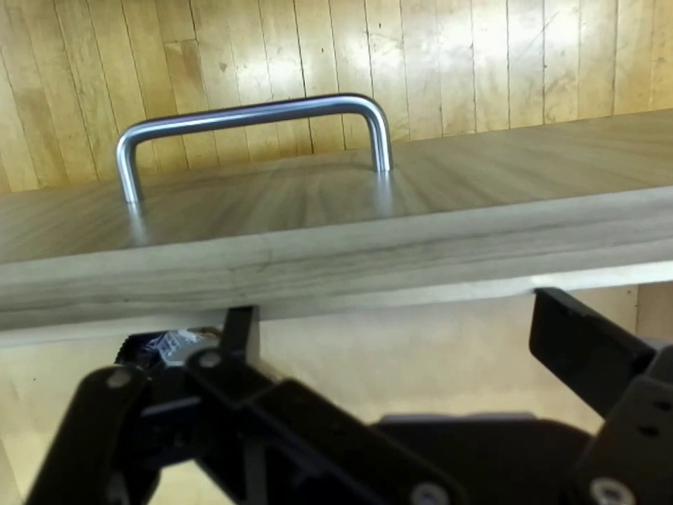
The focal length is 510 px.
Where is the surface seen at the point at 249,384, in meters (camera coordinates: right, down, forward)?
(-0.018, 0.027, 0.103)

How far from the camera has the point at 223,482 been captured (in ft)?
0.355

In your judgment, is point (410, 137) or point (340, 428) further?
point (410, 137)

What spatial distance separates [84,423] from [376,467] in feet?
0.179

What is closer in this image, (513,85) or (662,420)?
(662,420)

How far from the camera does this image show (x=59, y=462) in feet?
0.272

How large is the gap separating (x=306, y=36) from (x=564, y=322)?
32.98 inches

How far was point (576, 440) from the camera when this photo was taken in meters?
0.094

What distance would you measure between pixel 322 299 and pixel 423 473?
0.076m

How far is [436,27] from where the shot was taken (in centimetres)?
88.1

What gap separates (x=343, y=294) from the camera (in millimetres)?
147

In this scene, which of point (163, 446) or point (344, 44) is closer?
point (163, 446)

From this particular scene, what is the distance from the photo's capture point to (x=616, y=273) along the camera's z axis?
151mm

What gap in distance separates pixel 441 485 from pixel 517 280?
0.089m

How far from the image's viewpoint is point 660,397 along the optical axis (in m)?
0.097

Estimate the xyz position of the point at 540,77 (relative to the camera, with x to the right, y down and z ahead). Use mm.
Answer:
(348, -300, 908)

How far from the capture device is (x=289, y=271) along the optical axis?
148 mm
